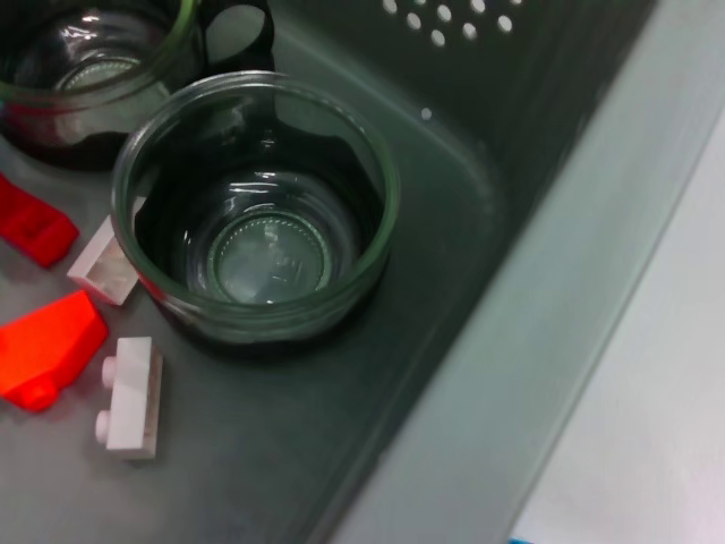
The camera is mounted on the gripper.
camera-to-point 180,519 distance - 19.3 cm.
farther from lens, point 19,334 or point 589,138 - Point 19,334.
farther item, point 427,66 vs point 334,321 - Point 427,66.
